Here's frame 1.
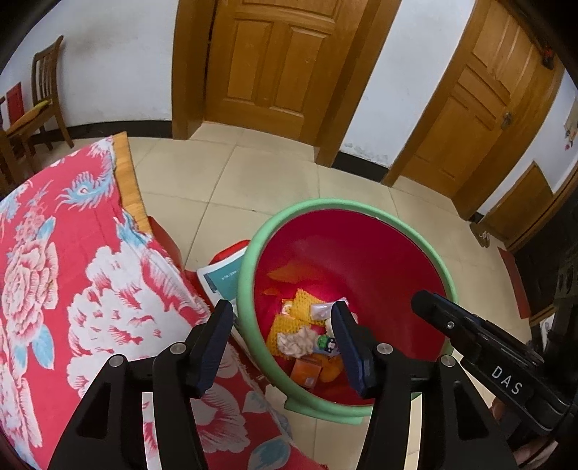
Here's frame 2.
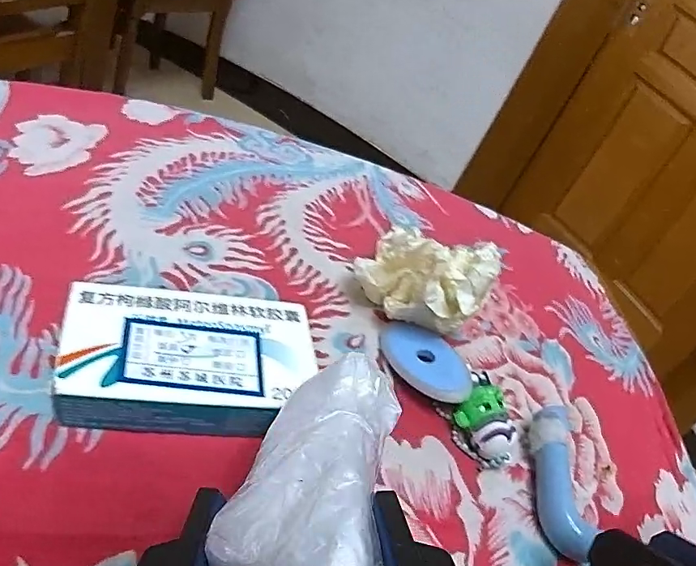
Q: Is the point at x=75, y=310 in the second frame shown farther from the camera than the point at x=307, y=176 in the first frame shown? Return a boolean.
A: False
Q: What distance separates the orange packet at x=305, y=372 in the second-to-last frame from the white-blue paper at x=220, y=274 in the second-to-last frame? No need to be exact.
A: Roughly 26 cm.
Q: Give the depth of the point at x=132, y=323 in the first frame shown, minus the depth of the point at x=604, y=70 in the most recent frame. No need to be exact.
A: -115 cm.
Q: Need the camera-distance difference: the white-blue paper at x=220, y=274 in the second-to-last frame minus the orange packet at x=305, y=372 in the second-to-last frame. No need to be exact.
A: Roughly 14 cm.
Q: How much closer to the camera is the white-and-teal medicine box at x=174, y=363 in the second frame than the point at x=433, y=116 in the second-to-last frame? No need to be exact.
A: 71 cm.
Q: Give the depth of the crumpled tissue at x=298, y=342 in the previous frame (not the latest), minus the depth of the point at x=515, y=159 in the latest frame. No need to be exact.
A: -103 cm.
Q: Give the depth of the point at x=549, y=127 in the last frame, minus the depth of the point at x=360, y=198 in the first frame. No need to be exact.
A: 25 cm.
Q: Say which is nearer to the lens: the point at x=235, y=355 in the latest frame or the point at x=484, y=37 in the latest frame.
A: The point at x=235, y=355 in the latest frame.
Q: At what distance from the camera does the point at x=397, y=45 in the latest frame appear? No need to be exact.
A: Roughly 136 cm.
